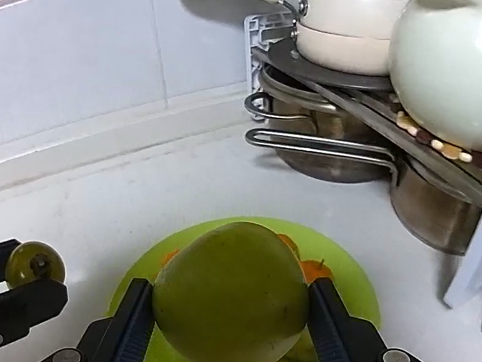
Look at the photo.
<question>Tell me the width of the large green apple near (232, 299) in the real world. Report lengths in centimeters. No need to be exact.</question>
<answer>5 centimeters</answer>
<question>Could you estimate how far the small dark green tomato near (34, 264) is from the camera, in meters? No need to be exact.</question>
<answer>0.14 meters</answer>
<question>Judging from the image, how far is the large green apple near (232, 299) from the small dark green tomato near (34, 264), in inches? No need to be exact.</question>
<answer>4 inches</answer>
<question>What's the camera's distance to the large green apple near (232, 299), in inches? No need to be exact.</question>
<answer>4 inches</answer>
